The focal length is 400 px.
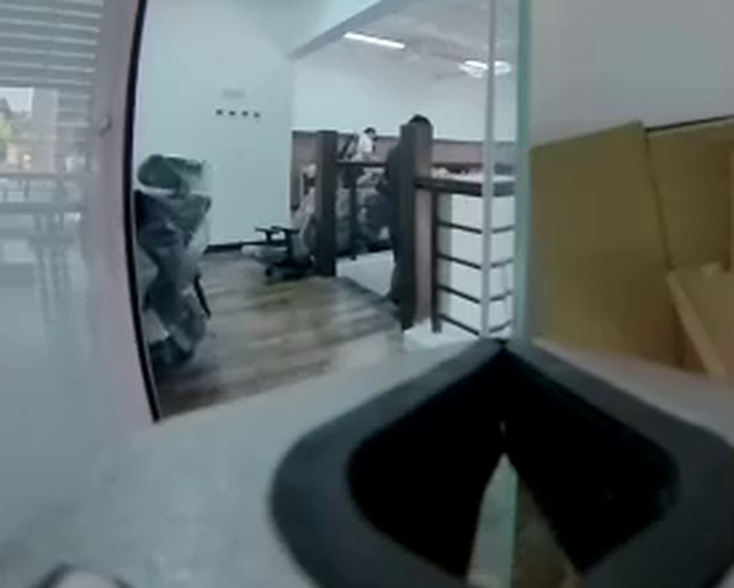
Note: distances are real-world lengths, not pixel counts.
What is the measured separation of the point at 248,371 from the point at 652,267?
1.828m

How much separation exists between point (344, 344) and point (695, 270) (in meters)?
1.954

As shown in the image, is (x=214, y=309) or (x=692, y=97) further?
(x=214, y=309)

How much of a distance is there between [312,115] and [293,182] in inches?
27.30

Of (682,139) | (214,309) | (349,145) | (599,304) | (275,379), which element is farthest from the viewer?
(349,145)

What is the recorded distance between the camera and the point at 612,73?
0.796m

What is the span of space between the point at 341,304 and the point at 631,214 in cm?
233.3

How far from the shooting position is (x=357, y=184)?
3.613m

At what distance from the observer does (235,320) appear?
2615 millimetres

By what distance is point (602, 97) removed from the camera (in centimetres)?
84.4

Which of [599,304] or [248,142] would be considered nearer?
[599,304]

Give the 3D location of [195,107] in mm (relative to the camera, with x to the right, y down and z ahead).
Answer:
(-1650, -1564, 3416)

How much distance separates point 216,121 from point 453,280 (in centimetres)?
278.9

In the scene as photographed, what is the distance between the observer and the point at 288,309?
2809 millimetres

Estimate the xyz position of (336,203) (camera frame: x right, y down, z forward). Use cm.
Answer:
(-27.5, -74.7, 342.6)

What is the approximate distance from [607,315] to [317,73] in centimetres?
382.6

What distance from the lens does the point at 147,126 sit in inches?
130.37

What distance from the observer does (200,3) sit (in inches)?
121.05

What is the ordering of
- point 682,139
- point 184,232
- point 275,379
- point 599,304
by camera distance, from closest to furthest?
point 682,139, point 599,304, point 184,232, point 275,379

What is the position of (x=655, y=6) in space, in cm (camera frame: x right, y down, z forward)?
(70.2, -67.5, 63.3)

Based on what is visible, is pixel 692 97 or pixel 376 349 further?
pixel 376 349

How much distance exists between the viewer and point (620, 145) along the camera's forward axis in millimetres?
694

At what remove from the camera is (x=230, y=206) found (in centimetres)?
382.2
